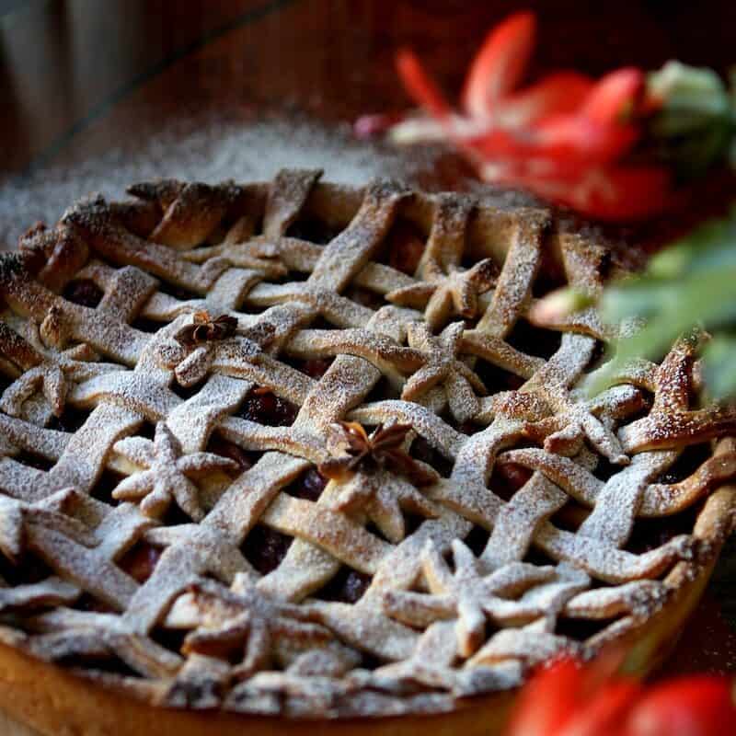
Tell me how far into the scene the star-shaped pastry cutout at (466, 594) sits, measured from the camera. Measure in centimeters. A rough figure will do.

approx. 58 centimetres

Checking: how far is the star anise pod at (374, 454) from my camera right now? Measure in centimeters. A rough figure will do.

approx. 62 centimetres

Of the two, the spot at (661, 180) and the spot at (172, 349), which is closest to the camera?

the spot at (661, 180)

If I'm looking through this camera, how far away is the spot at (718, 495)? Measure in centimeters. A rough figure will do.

approx. 62 centimetres

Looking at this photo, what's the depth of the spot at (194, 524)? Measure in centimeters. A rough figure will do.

approx. 61 centimetres

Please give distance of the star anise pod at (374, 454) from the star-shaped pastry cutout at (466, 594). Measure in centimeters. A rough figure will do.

approx. 7 centimetres

